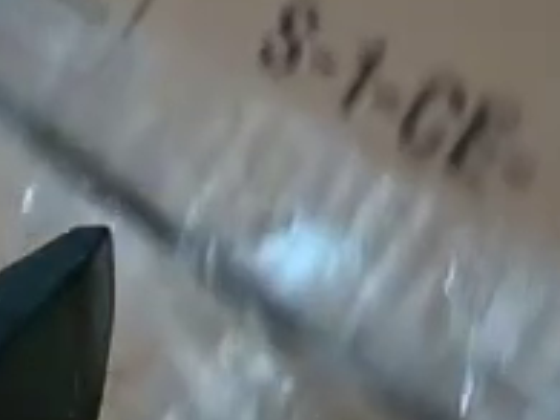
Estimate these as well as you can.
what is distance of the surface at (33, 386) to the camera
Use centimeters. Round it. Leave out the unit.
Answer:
8
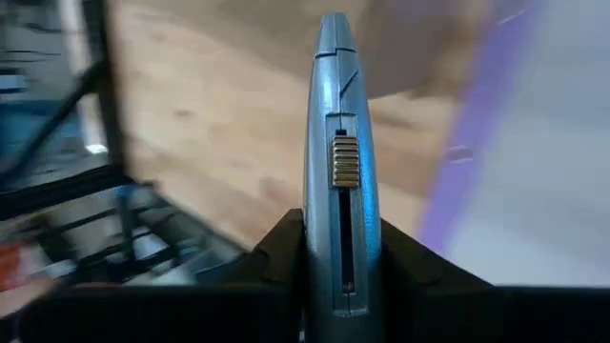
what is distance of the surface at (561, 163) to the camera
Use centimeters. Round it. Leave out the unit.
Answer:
22
